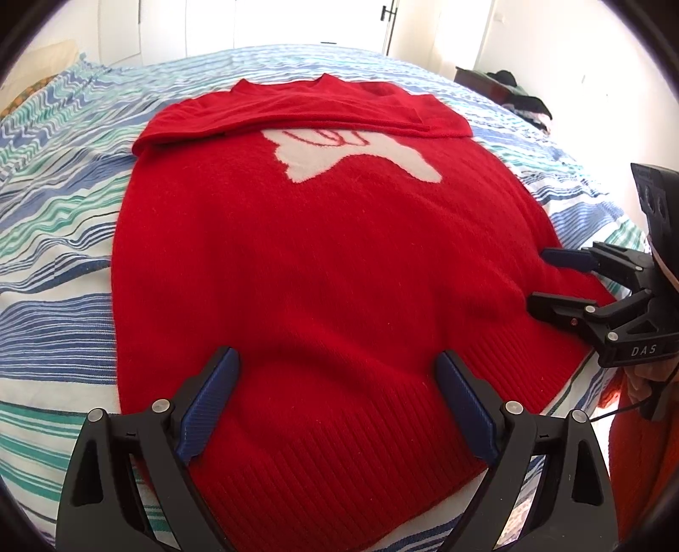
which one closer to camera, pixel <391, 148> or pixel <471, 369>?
pixel <471, 369>
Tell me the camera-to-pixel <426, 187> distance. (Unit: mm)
148mm
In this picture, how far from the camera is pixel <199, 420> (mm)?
65mm
